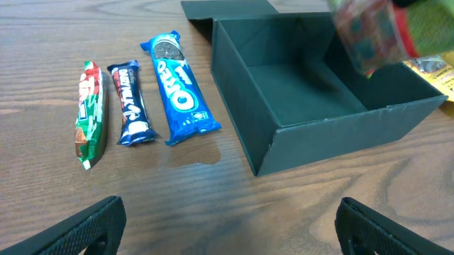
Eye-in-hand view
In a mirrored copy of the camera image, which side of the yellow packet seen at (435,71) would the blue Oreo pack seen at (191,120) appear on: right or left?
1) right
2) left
1

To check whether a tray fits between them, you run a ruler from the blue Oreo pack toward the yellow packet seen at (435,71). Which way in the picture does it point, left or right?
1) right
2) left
1

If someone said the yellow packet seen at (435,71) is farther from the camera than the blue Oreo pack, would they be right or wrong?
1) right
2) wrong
1

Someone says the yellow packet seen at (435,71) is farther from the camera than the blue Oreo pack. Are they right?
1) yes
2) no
1

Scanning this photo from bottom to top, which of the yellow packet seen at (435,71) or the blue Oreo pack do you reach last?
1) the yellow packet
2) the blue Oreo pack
1

